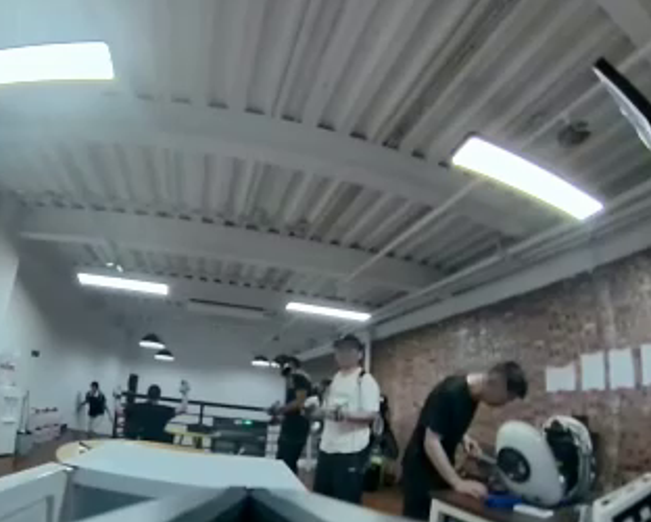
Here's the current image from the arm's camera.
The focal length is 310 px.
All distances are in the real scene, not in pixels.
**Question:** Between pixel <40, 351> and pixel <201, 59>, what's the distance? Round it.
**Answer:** It's about 410 cm.

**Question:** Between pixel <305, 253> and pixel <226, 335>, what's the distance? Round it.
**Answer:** It's about 205 cm.

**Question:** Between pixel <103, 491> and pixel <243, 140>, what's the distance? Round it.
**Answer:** It's about 189 cm.

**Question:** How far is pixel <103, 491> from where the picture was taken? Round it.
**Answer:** Its depth is about 33 cm.

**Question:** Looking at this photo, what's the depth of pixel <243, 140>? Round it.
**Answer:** 187 cm, roughly.

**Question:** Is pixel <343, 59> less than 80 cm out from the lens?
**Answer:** nope

